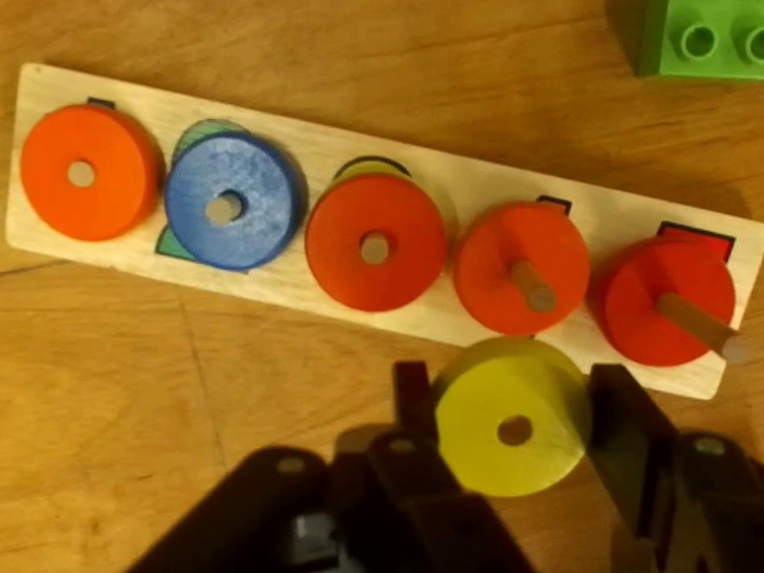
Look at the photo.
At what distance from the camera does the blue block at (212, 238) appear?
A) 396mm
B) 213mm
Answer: B
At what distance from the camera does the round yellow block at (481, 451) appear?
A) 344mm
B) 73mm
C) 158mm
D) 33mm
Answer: C
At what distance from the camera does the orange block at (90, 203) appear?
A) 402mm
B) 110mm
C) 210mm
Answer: C
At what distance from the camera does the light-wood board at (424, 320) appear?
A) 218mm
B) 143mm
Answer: A
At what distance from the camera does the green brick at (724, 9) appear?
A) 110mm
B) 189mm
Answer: B
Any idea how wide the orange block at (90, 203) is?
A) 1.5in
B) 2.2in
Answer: A
